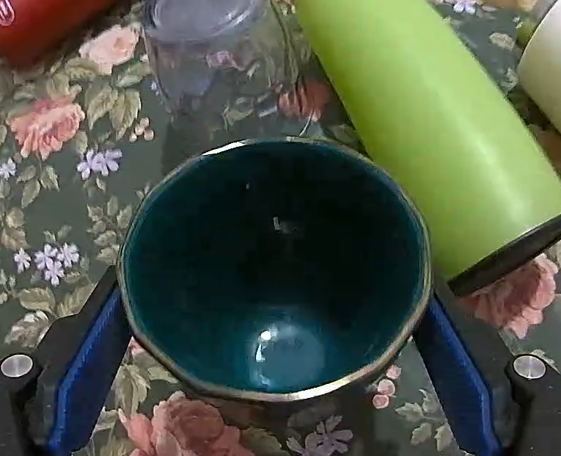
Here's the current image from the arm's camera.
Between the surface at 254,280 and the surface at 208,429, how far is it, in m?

0.084 meters

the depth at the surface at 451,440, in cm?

16.4 centimeters

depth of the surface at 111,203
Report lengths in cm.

22.6 centimeters

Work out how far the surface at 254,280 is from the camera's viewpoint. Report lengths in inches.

5.5 inches

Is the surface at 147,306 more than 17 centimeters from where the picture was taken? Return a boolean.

false

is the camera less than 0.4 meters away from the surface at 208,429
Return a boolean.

true

